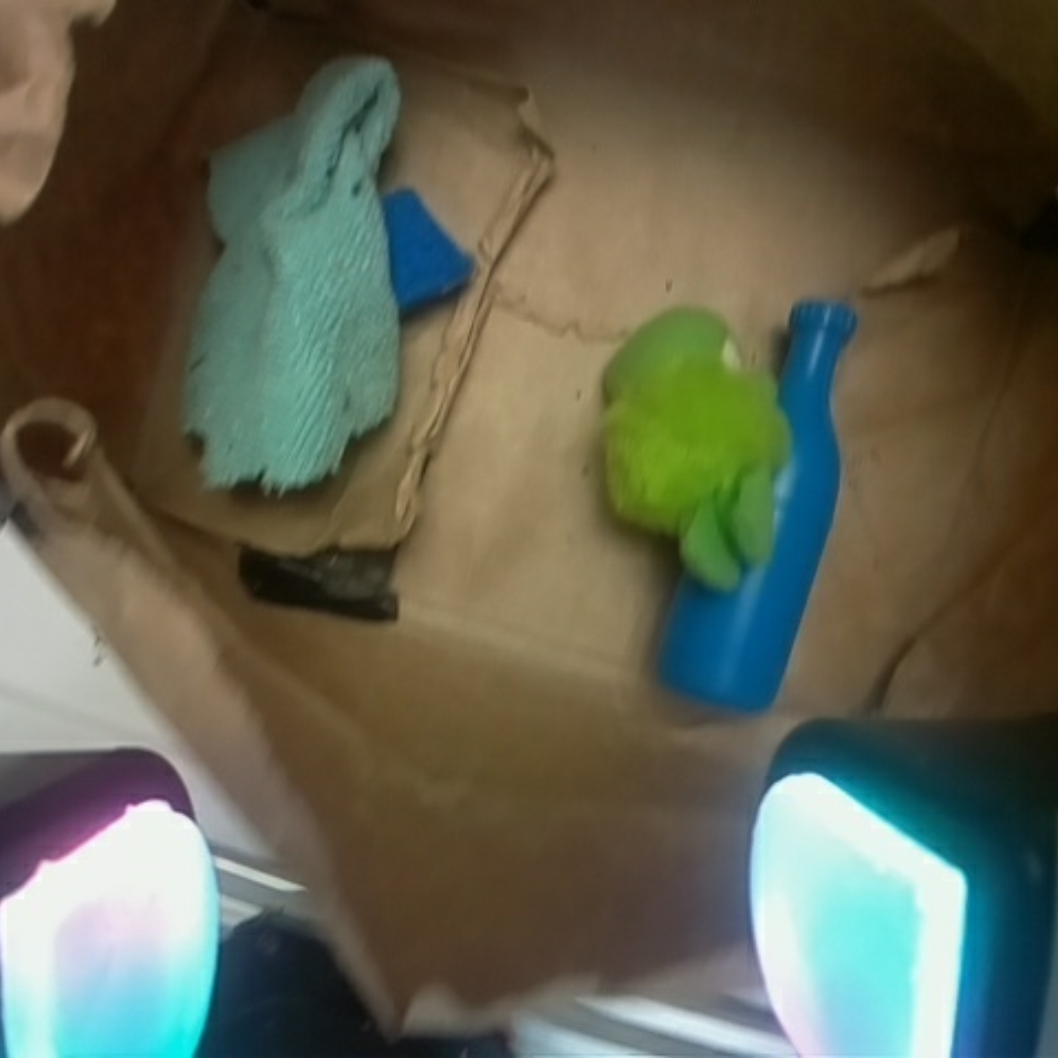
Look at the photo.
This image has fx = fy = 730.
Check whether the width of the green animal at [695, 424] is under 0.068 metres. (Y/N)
Y
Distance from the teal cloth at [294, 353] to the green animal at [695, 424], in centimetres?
Estimated: 10 centimetres.
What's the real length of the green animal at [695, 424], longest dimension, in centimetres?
Around 7 centimetres, longest side.
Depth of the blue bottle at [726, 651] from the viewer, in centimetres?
It's about 18 centimetres away.
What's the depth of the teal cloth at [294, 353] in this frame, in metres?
0.17 metres or so.
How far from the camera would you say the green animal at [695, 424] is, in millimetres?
It's about 172 millimetres away.
